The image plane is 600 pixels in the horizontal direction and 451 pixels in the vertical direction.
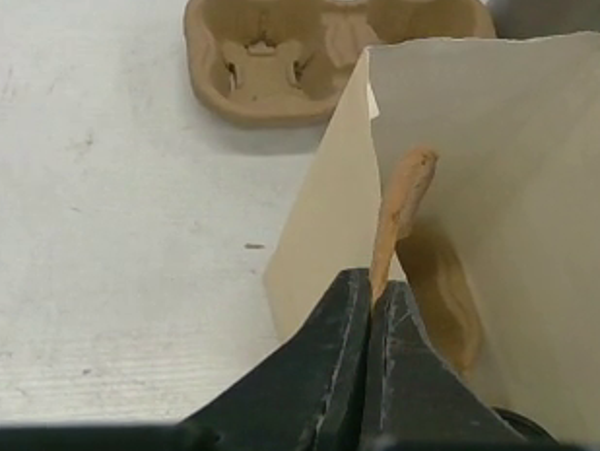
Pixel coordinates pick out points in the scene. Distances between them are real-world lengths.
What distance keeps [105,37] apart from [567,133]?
0.337 metres

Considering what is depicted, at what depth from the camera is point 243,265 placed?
1.620ft

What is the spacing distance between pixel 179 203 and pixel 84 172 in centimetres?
6.1

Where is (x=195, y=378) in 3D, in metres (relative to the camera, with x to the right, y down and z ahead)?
(-0.060, 0.090, 0.465)

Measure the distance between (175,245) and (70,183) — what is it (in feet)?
0.246

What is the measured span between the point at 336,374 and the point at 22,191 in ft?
1.409

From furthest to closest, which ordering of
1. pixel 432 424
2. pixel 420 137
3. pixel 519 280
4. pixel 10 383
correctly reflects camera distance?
pixel 10 383
pixel 519 280
pixel 420 137
pixel 432 424

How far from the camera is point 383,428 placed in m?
0.078

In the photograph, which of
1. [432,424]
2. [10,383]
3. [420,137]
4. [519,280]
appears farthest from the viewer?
[10,383]

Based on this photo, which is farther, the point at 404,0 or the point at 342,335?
the point at 404,0

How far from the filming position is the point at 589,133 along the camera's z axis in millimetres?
311

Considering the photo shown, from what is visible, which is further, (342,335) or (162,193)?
(162,193)

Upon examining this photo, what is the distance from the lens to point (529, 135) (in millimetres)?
335

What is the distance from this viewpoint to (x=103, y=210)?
1.612 feet

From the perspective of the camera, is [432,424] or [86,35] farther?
[86,35]

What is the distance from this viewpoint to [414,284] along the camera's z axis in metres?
0.471

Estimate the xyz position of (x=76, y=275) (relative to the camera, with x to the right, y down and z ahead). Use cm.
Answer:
(-13.1, 2.9, 47.5)

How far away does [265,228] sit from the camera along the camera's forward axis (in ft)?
1.654

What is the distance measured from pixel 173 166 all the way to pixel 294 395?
0.433 meters

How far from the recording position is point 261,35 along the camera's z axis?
1.743 ft

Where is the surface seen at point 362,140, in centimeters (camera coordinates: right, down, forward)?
(2.0, -2.7, 24.1)

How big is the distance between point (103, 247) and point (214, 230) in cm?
6.7

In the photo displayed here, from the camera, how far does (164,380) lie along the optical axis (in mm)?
462
